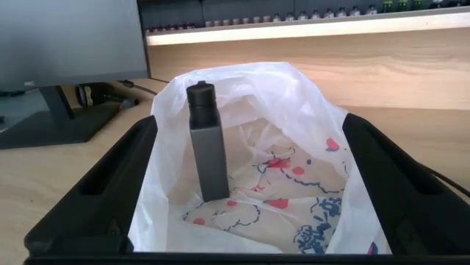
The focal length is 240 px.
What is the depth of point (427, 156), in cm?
35.2
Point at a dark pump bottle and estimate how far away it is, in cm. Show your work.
Position in the image: (204, 116)
Edges: (198, 83), (217, 199)
Size in the image = sqrt((217 - 198)^2 + (199 - 83)^2) = 118 px
Actual size ≈ 14.4 cm
Distance from the camera = focal length * actual size / size in the image = 240 * 14.4 / 118 = 29.3 cm
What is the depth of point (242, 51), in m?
0.537
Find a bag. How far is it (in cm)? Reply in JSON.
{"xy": [297, 208], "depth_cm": 28.0}
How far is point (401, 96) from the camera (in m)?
0.481
